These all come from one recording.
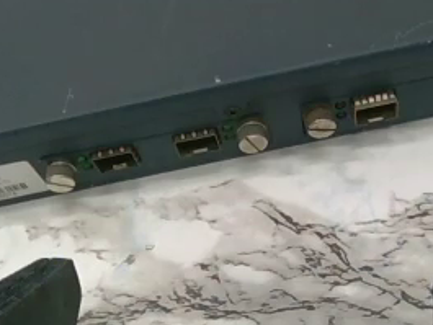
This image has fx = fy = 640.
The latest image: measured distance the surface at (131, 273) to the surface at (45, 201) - 49 millimetres
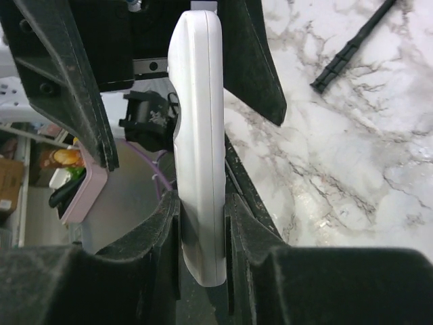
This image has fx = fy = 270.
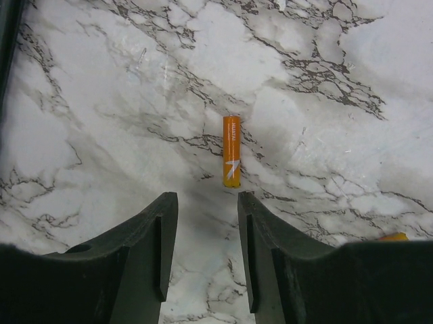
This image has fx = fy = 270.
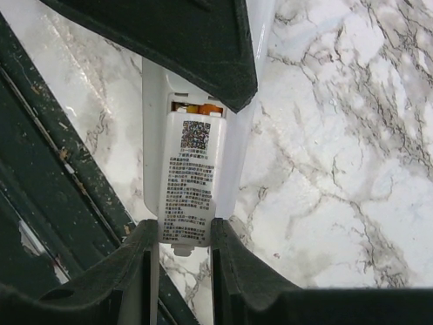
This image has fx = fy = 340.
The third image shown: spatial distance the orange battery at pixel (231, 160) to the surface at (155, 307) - 88 millimetres
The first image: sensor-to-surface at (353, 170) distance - 227 millimetres
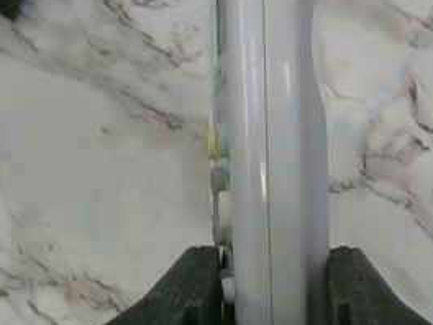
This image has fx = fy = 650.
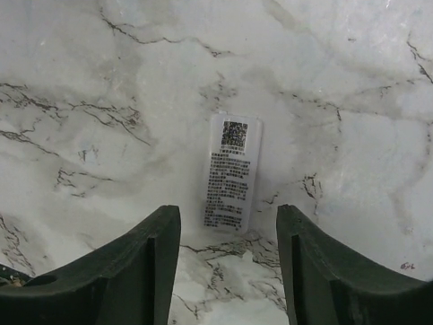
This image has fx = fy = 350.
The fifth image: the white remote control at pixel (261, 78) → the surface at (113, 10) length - 186 millimetres
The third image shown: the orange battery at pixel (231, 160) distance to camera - 159 millimetres
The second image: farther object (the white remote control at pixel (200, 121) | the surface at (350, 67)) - the surface at (350, 67)
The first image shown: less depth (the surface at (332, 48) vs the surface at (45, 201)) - the surface at (332, 48)
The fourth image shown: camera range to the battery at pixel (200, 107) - 135 millimetres
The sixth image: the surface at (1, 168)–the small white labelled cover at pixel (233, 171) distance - 115 millimetres
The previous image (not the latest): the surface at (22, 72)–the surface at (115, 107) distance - 47 millimetres
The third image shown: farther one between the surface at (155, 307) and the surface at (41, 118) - the surface at (41, 118)
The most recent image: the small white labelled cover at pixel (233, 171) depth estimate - 166 millimetres
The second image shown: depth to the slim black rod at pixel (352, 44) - 348 millimetres
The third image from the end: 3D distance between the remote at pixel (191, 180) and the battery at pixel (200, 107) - 29 millimetres
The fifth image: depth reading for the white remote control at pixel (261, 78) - 118 millimetres
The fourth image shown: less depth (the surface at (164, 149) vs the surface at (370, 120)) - the surface at (164, 149)
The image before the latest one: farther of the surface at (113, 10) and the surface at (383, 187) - the surface at (113, 10)
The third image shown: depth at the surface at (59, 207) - 179 millimetres
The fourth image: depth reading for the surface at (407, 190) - 335 millimetres
